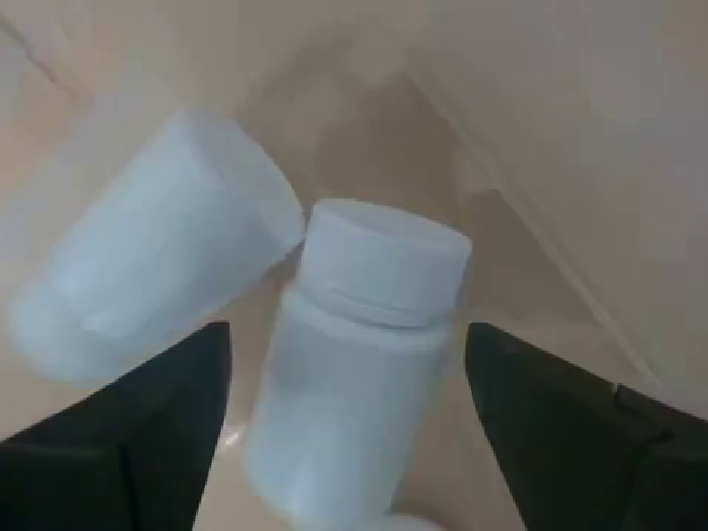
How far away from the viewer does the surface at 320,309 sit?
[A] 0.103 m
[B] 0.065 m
A
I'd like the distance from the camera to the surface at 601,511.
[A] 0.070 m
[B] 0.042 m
A
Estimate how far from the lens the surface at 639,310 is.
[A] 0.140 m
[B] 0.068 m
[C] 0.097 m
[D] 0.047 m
A
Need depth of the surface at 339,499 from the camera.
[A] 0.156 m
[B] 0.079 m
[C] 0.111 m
C
